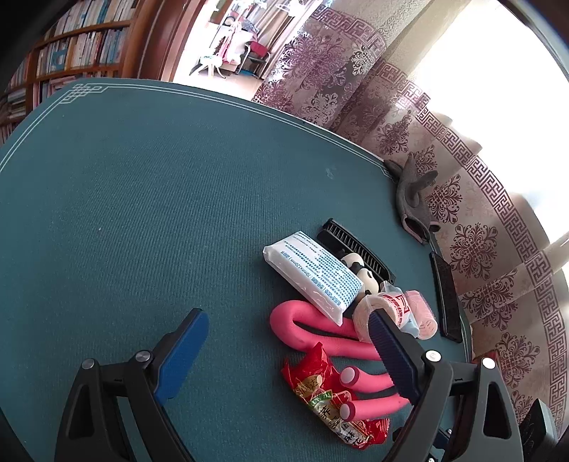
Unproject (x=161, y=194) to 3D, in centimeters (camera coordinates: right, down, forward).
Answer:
(-10.4, -4.6, 15.5)

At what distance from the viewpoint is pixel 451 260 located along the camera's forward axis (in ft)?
1.321

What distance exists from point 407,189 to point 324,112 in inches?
8.95

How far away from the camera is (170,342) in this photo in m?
0.077

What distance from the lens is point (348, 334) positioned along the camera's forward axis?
0.157 meters

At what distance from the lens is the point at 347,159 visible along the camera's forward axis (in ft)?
1.183

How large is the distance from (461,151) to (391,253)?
36.2 cm

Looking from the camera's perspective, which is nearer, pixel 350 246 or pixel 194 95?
pixel 350 246

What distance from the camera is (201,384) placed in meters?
0.106

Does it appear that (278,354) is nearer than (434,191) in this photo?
Yes

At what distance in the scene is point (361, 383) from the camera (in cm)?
11.7

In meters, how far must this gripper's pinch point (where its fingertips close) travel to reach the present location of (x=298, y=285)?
0.024

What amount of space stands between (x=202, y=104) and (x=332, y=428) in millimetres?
381

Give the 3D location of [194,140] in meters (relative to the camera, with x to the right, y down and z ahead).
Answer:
(-0.102, -0.120, 0.202)

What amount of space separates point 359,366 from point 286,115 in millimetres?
395

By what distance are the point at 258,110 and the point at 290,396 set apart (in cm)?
37.6

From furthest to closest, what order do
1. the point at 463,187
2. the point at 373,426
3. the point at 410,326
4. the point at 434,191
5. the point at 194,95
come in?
the point at 434,191, the point at 463,187, the point at 194,95, the point at 410,326, the point at 373,426

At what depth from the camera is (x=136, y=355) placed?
63 mm

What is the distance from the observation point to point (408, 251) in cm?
30.5

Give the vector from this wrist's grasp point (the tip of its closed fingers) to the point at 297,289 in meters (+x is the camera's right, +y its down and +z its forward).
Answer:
(0.008, -0.006, 0.028)

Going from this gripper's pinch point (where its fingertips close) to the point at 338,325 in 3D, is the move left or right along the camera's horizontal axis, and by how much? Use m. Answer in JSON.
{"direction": "right", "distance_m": 0.037}

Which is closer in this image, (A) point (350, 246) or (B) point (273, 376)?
(B) point (273, 376)

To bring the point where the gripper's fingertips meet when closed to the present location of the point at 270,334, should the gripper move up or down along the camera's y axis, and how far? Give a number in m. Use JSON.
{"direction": "down", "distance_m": 0.024}

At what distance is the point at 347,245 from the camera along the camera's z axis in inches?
8.30

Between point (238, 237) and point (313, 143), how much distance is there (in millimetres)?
242

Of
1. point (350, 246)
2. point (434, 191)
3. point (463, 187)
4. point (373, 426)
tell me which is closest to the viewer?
point (373, 426)

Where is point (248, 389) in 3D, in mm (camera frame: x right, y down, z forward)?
(-25, 88, 117)
